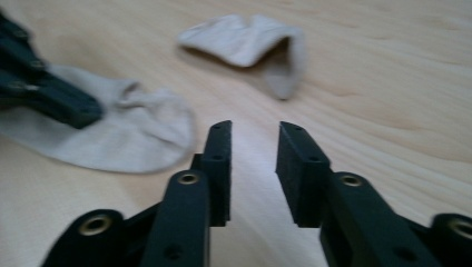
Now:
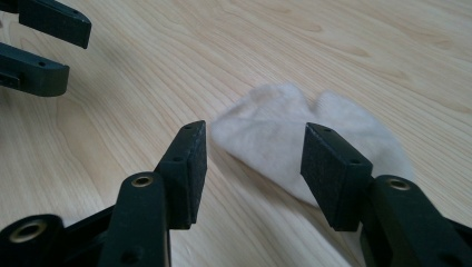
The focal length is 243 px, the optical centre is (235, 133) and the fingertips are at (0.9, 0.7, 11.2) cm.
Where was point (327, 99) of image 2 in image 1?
[257, 17]
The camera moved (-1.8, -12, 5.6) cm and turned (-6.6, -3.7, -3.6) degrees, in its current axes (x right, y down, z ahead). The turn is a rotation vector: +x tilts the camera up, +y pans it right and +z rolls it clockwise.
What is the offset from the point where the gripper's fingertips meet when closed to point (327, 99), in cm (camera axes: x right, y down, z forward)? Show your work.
Match in image 1: (257, 17)
Lens distortion: small
Corrected for the turn = (257, 17) rotated by (6.6, 3.7, 3.6) degrees = (284, -19)
Parallax in y = -19 - 99 = -118 px
Pixels from centre = -19 - 133 = -152 px
Depth = (focal length · move down - pixels from centre · move ahead) / parallax = (243 · (-12) - (-152) · 5.6) / (-118) = (-2916 - (-851.2)) / (-118) = -2064.8 / (-118) = 17.5 cm
Right of the camera = (x - centre x) · depth / focal length = (327 - 235) · 17.5 / 243 = 6.6 cm
Down from the camera = (y - centre y) · depth / focal length = (99 - 133) · 17.5 / 243 = -2.4 cm
Offset = (right, down, depth) - fingertips = (6.6, -2.4, 17.5) - (0.9, 0.7, 11.2) = (5.7, -3.1, 6.3) cm
Is that point where the fingertips would close? no
